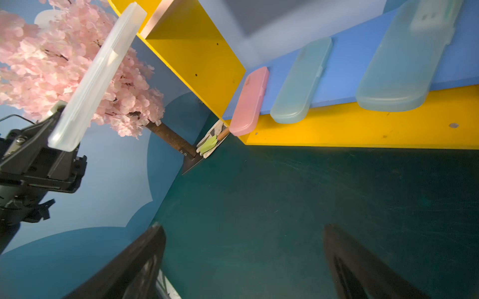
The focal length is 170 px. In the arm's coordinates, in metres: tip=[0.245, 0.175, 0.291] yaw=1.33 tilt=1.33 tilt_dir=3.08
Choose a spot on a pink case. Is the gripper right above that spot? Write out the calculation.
Pink case: at (248, 106)
Where the gripper would land: (355, 297)
Error right in the image ≈ -0.064 m
Error up in the image ≈ 0.327 m
Image right, in the arm's axes = (cos(yaw), sin(yaw)) = (cos(1.33), sin(1.33)) = (0.238, 0.971)
Image up, in the arm's axes = (-sin(yaw), cos(yaw)) = (-0.971, 0.238)
Move = error right · image right + error up · image up = -0.064 · (0.238, 0.971) + 0.327 · (-0.971, 0.238) = (-0.333, 0.016) m
Target = tip + move = (0.245, 0.175) + (-0.333, 0.016) = (-0.088, 0.191) m
Length of the move = √((-0.333)² + 0.016²) = 0.333 m
Lined up (within 0.02 m)? 0.333 ≥ 0.02, so no
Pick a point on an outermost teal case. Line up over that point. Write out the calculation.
Outermost teal case: at (290, 108)
Where the gripper would land: (355, 297)
Error right in the image ≈ 0.027 m (measured parallel to the ground, though from here the point appears left of the landing spot)
Error up in the image ≈ 0.246 m
Image right, in the arm's axes = (cos(yaw), sin(yaw)) = (cos(1.33), sin(1.33)) = (0.238, 0.971)
Image up, in the arm's axes = (-sin(yaw), cos(yaw)) = (-0.971, 0.238)
Move = error right · image right + error up · image up = 0.027 · (0.238, 0.971) + 0.246 · (-0.971, 0.238) = (-0.232, 0.085) m
Target = tip + move = (0.245, 0.175) + (-0.232, 0.085) = (0.013, 0.260) m
Length of the move = √((-0.232)² + 0.085²) = 0.247 m
Lined up before the move (within 0.02 m)? 0.247 ≥ 0.02, so no
